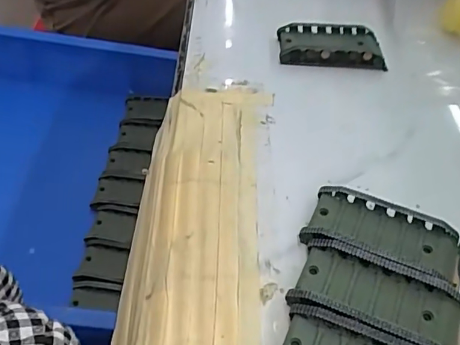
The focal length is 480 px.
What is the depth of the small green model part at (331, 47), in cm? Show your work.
Endpoints: (278, 42), (381, 49)
True size ≈ 9.3 cm
Apparent size = sqrt((381 - 278)^2 + (49 - 42)^2) = 103 px
Depth = focal length * true size / apparent size = 480 * 9.3 / 103 = 43.3 cm
